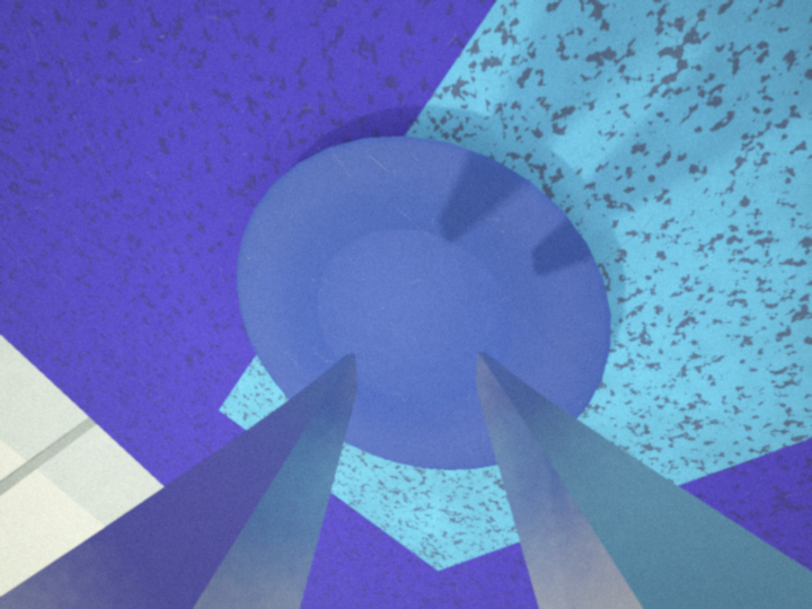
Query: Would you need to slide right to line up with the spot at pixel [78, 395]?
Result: No.
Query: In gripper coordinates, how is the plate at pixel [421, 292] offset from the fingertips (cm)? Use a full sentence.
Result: The three-part move needed to put the fingertips on the plate is 0.3cm right, 1.8cm up and 6.6cm forward.
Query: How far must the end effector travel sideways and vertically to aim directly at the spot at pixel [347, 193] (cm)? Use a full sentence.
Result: The sideways and vertical offset from the gripper's axis to the spot at pixel [347, 193] is 3.5cm left and 7.2cm up.
